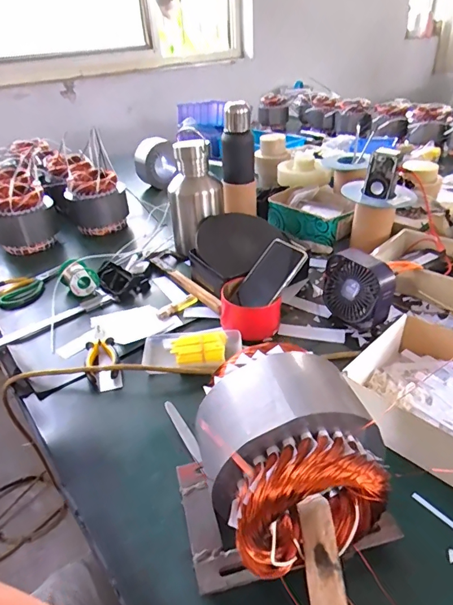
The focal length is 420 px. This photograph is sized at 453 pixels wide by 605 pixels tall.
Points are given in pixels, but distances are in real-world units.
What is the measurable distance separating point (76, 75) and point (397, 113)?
1.48 meters

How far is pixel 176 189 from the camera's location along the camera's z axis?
94.6cm

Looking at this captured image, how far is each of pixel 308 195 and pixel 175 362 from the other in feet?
2.22

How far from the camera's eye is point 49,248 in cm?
109.0

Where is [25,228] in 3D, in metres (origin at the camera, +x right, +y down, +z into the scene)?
(-0.522, -0.193, 1.080)

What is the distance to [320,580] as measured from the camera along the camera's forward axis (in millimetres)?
313

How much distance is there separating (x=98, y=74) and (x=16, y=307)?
162.7 centimetres

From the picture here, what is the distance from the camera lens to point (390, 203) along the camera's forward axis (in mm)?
893

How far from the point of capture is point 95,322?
0.78 m

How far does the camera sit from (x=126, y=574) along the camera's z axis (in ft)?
1.35

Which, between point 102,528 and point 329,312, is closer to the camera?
point 102,528

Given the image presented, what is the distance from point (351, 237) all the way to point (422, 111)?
41.26 inches

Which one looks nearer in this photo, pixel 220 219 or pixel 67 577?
pixel 67 577

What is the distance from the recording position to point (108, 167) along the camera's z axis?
1.16m

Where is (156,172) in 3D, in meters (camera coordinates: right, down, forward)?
(-0.241, -0.447, 1.426)

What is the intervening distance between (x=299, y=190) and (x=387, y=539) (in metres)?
0.90

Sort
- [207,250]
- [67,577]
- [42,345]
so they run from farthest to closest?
[207,250] > [42,345] > [67,577]

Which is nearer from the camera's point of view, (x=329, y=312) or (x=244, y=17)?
(x=329, y=312)

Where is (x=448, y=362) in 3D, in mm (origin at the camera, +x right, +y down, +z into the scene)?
(314, 84, 588)

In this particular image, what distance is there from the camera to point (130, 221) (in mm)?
1238

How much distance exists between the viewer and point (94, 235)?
114.5cm

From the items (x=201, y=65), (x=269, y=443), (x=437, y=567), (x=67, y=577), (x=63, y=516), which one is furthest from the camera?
(x=201, y=65)

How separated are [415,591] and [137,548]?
0.896ft
